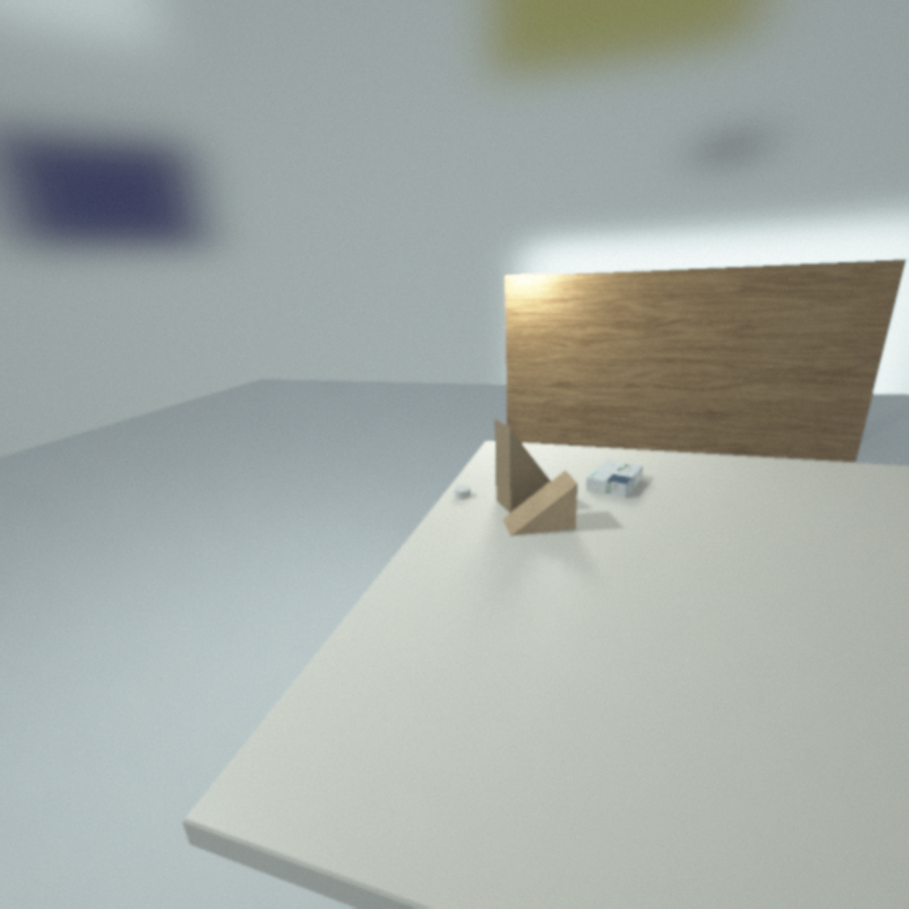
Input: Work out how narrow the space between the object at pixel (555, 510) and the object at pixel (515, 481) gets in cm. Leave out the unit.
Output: 2
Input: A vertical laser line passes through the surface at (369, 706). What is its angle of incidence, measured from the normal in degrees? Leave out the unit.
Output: 0
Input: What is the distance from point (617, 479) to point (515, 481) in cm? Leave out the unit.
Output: 21
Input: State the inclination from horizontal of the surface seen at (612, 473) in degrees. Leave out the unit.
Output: 1
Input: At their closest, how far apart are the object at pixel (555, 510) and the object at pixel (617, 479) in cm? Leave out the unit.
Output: 11
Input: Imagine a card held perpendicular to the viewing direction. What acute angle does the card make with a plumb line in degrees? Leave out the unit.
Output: 20
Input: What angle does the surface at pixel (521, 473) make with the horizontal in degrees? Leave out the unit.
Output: 90
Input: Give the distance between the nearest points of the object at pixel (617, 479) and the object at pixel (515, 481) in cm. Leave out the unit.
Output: 6
